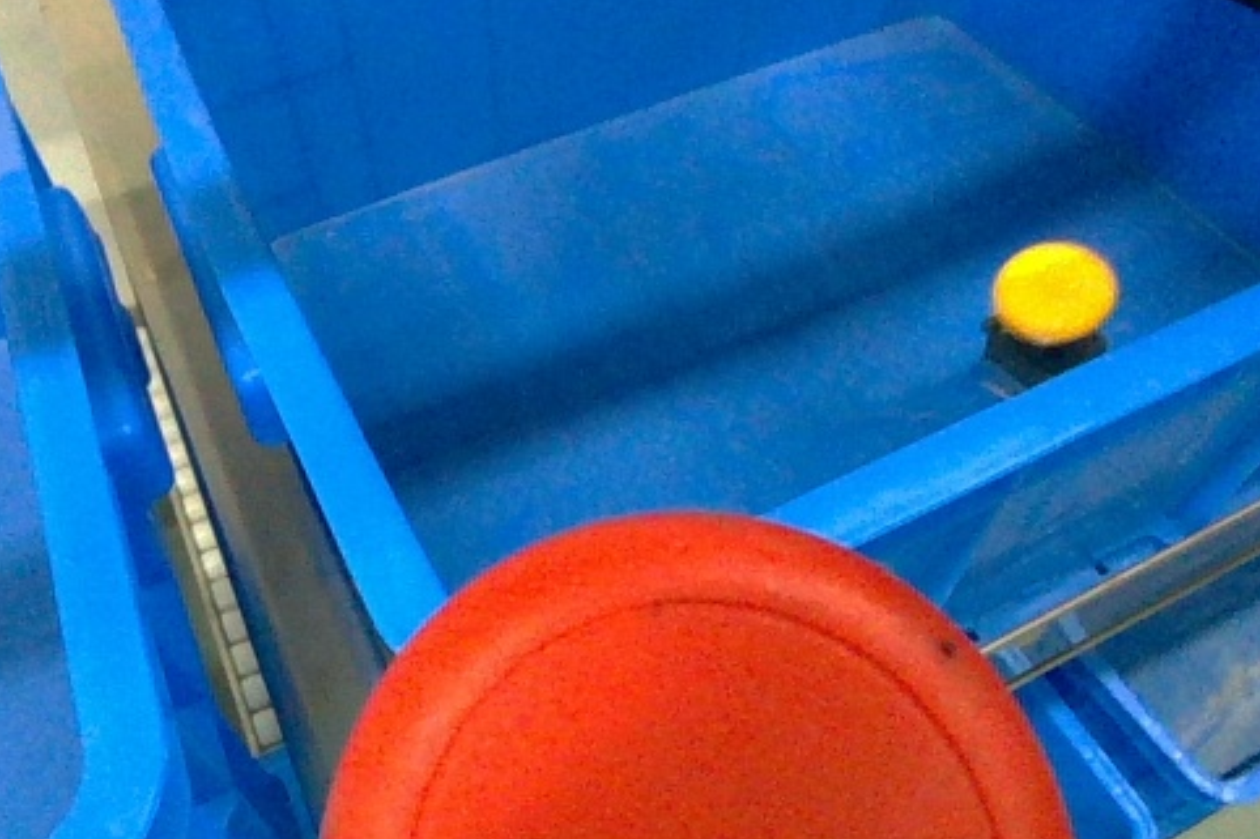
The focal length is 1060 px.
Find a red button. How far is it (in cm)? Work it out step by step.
Position in the image: (696, 790)
Endpoints: (338, 774), (1052, 774)
Apparent span = 1052 - 338 = 714 px
Physical span ≈ 4.9 cm
Depth = focal length * physical span / apparent span = 1060 * 4.9 / 714 = 7.3 cm
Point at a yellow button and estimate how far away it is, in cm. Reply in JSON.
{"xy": [1049, 291], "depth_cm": 40.9}
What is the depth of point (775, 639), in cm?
7.1
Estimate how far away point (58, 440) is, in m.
0.232
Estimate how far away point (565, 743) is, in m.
0.070
